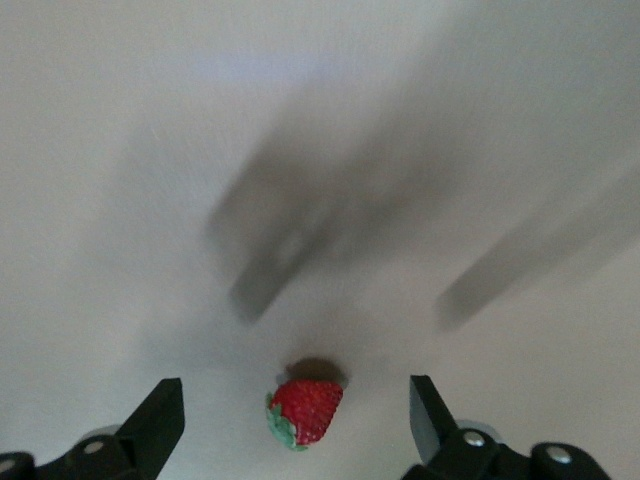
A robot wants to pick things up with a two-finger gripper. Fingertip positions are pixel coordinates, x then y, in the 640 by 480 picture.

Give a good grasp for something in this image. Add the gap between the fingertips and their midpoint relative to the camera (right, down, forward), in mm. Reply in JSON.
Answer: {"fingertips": [[255, 373], [352, 420]], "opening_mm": 60, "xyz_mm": [-9, 83, 204]}

